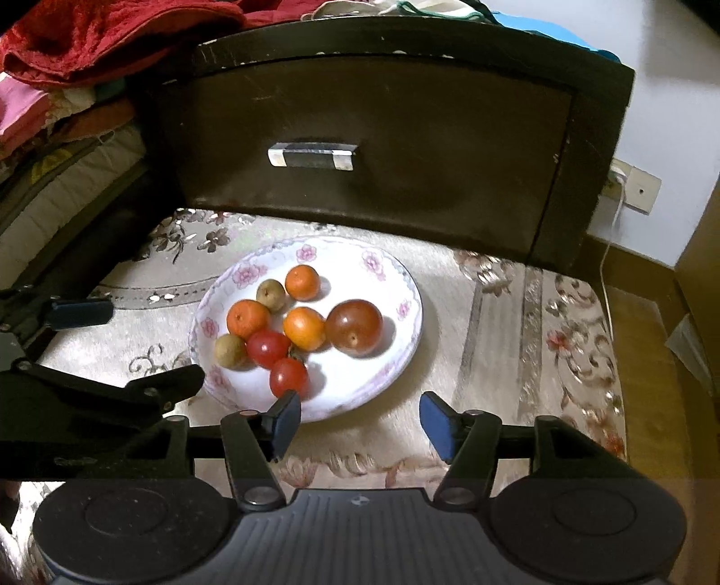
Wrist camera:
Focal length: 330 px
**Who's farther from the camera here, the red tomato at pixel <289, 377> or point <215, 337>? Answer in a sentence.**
Seen from the camera, of the red tomato at pixel <289, 377> and point <215, 337> the further one is point <215, 337>.

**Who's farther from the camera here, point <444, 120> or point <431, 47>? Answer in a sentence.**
Seen from the camera, of point <444, 120> and point <431, 47> the further one is point <444, 120>.

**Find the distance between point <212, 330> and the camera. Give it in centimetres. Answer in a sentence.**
Point <212, 330> appears at a camera distance of 25.2 cm.

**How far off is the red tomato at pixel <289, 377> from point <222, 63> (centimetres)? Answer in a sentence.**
Measured in 3D, the distance from point <222, 63> to the red tomato at pixel <289, 377> is 30.5 cm.

